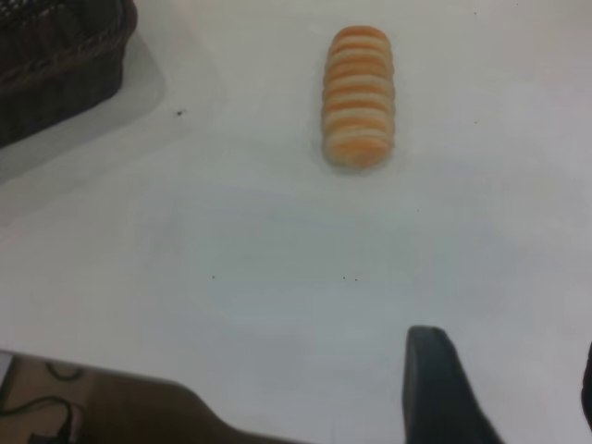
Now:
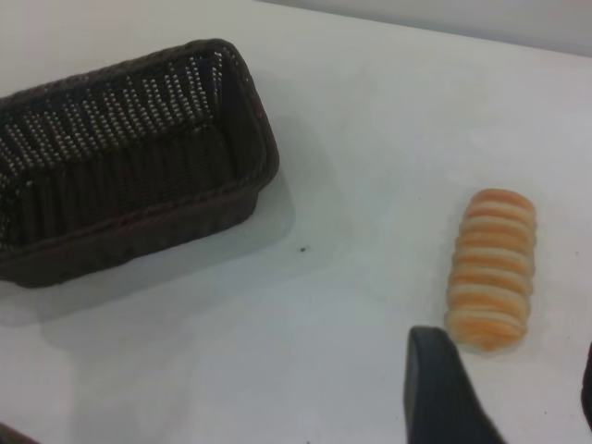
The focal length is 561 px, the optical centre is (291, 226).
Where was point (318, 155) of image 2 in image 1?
[179, 24]
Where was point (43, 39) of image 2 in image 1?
out of view
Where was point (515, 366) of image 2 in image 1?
[389, 180]
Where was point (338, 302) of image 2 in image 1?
[222, 156]
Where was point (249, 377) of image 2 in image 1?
[146, 237]
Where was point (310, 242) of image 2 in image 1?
[185, 105]
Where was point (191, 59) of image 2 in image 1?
out of view
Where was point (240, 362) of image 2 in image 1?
[134, 225]
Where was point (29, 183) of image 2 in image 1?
out of view
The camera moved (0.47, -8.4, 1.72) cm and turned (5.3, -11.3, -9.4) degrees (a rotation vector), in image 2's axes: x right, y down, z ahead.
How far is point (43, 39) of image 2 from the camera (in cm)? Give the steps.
Same point in image 1: out of view, so can't triangulate
Depth ≈ 74.9 cm
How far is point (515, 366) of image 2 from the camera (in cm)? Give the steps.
Same point in image 1: (389, 180)
Lens distortion: small
Corrected for the turn = (389, 180) rotated by (-5.3, 11.3, 9.4) degrees = (510, 258)
Disparity in y = 258 − 366 = -108 px
Pixels from centre = 258 − 226 = 32 px
Depth = (focal length × move down − pixels from centre × move ahead) ÷ disparity = (561 × (-8.4) − 32 × 1.72) ÷ (-108) = (-4712.4 − 55.04) ÷ (-108) = -4767.44 ÷ (-108) = 44.1 cm
